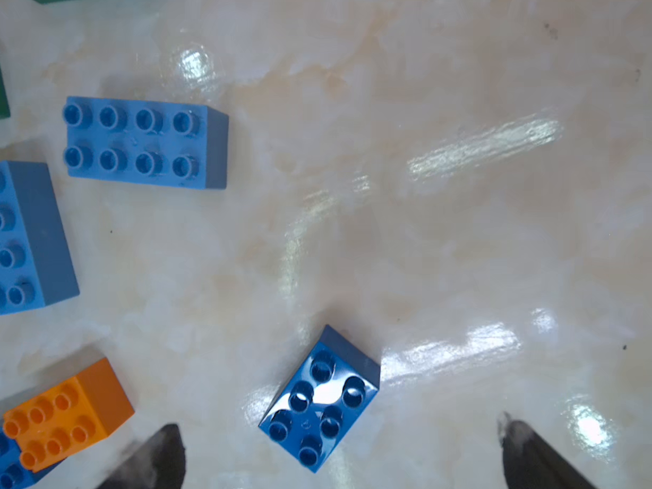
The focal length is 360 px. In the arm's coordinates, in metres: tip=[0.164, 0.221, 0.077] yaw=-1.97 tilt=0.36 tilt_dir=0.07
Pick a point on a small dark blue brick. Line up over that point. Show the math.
Small dark blue brick: pixel (320, 396)
Spot straight below the gripper: (366, 337)
Gap right in the image ≈ -0.018 m
Gap up in the image ≈ -0.019 m
Image right, in the arm's axes = (cos(yaw), sin(yaw)) = (cos(-1.97), sin(-1.97)) = (-0.389, -0.921)
Image up, in the arm's axes = (-sin(yaw), cos(yaw)) = (0.921, -0.389)
Move = gap right * image right + gap up * image up = -0.018 * (-0.389, -0.921) + (-0.019) * (0.921, -0.389) = (-0.010, 0.024) m
New position = tip + move = (0.164, 0.221) + (-0.010, 0.024) = (0.154, 0.245) m
Length of the move = sqrt((-0.010)^2 + 0.024^2) = 0.026 m
Lined up before the move (within 0.02 m)? 0.026 >= 0.02, so no
